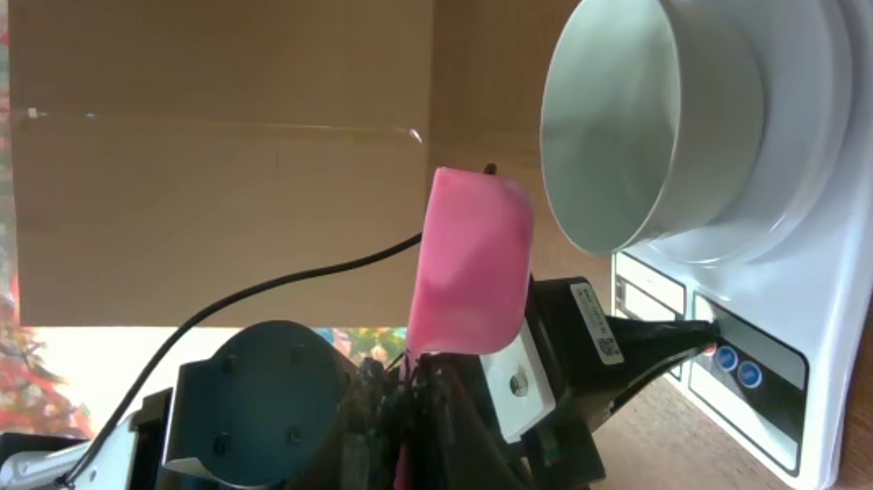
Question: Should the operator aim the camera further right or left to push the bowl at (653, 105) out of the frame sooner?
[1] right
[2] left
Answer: [2]

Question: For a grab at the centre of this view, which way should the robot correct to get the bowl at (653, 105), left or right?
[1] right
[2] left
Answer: [1]

